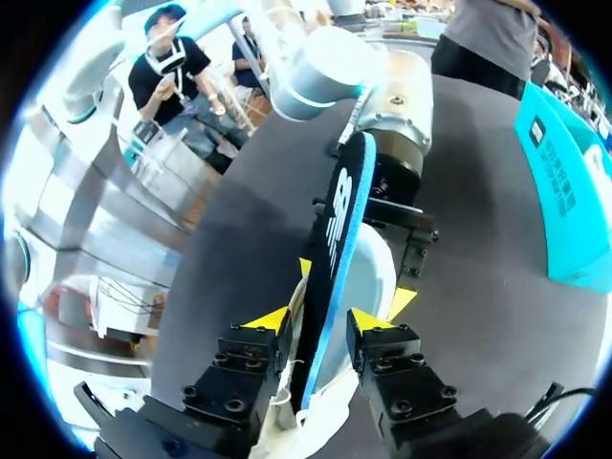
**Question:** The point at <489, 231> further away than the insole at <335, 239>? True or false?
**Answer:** True

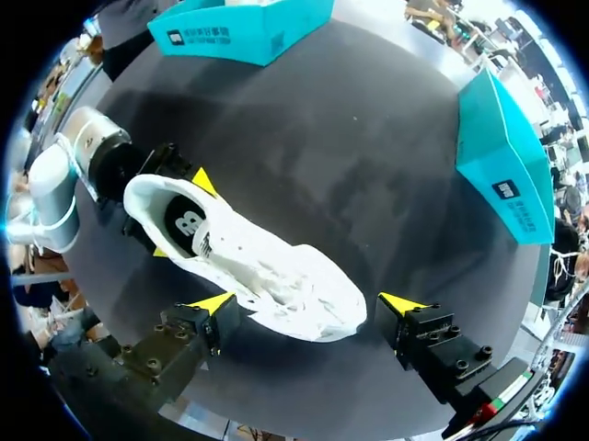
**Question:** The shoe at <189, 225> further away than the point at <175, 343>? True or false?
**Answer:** True

